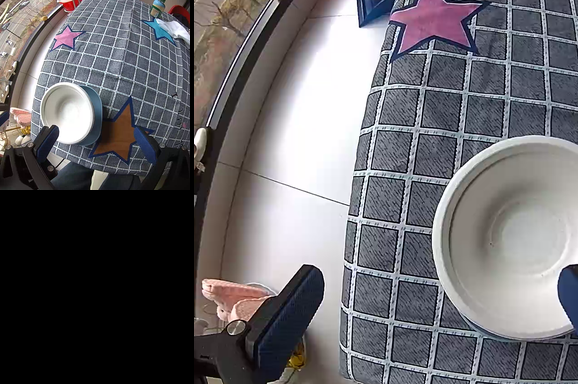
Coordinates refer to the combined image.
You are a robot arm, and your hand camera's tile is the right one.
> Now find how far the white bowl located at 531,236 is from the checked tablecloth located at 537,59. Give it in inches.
approx. 7.3 inches
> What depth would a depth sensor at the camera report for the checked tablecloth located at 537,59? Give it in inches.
approx. 9.4 inches
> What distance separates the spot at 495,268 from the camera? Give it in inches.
approx. 8.5 inches
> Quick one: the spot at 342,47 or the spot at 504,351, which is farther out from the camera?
the spot at 342,47
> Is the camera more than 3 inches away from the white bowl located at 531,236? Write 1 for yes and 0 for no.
1
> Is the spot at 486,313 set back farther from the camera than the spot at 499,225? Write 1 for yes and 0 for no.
0
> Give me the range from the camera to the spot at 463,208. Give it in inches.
approx. 8.2 inches
